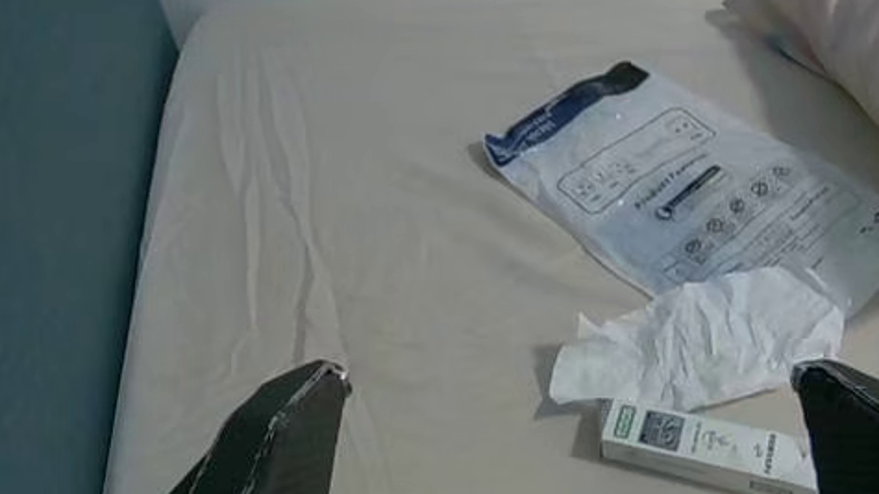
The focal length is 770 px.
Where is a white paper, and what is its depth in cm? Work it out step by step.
Pixel: (724, 337)
Opposite edges: (549, 386), (837, 306)
Span in pixels = sqrt((837 - 549)^2 + (386 - 306)^2) = 299 px
Real span ≈ 20.1 cm
Depth = focal length * real span / span in pixels = 770 * 20.1 / 299 = 51.8 cm
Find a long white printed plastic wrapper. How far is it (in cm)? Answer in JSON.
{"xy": [667, 187], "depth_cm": 62.0}
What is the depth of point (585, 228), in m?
0.607
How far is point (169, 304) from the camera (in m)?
0.583
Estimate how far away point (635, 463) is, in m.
0.469
